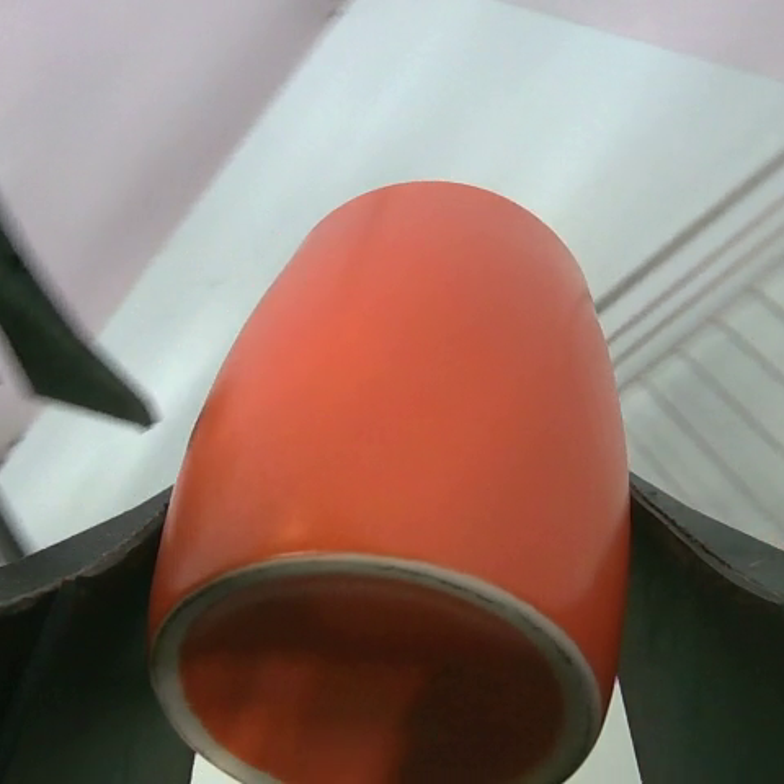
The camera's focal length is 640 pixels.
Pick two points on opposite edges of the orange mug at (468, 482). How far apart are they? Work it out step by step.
True size ≈ 7.3 cm
Endpoints: (177, 482), (628, 482)
Size in pixels = 628 − 177 = 451 px
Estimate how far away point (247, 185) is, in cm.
66.8
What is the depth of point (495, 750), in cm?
9.8
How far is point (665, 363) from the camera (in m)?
0.43
